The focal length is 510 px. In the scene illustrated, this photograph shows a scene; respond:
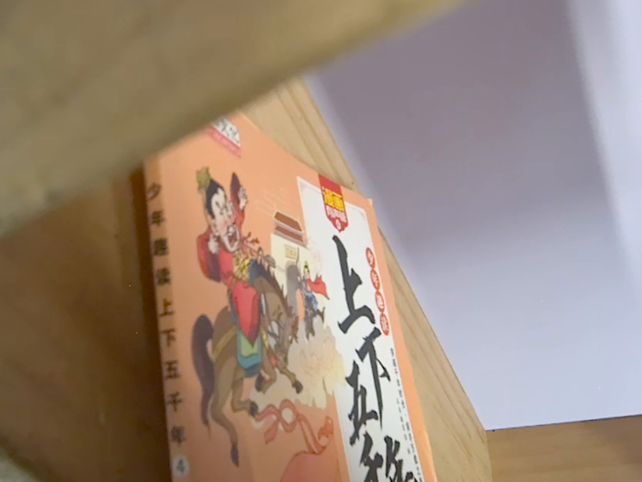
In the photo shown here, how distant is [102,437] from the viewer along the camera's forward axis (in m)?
0.086

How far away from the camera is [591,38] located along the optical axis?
0.392 m

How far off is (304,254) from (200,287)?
0.061 m

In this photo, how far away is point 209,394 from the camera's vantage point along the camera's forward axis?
0.319 feet

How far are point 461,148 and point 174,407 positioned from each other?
0.394 m

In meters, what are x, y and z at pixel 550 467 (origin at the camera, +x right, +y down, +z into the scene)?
(0.155, 0.149, 0.397)

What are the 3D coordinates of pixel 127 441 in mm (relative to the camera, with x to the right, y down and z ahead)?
(-37, 35, 91)

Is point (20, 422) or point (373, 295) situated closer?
point (20, 422)

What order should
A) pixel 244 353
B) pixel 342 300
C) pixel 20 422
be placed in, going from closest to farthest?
pixel 20 422, pixel 244 353, pixel 342 300

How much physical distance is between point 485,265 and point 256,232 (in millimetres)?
423

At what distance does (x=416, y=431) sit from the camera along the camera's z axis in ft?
0.731

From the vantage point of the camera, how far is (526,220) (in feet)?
1.607

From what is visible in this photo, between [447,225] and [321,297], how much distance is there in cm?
35.1

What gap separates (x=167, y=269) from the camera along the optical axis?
9.8 cm

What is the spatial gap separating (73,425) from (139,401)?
1.7 cm

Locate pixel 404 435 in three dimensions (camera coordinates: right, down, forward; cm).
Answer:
(2.9, 6.9, 20.3)

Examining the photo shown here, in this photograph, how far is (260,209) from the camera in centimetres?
14.3

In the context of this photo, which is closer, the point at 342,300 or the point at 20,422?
the point at 20,422

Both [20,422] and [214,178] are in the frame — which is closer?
[20,422]

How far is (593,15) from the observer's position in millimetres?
382

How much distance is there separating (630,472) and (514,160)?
22.0 cm

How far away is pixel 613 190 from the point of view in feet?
1.536

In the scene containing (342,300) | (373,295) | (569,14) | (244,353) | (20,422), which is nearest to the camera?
(20,422)
